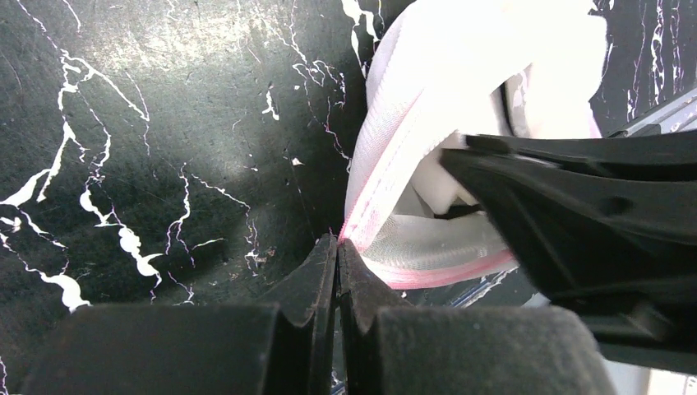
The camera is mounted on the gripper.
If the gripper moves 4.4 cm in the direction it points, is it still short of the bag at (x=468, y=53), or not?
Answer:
Yes
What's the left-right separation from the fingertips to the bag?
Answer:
Right: 5.5 cm
